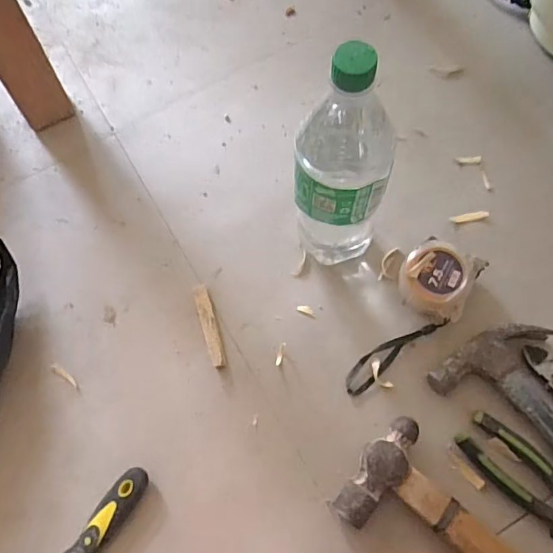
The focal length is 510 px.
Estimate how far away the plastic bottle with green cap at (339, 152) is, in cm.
45.4
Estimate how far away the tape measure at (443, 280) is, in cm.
53.7
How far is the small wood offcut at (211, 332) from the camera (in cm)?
54.2
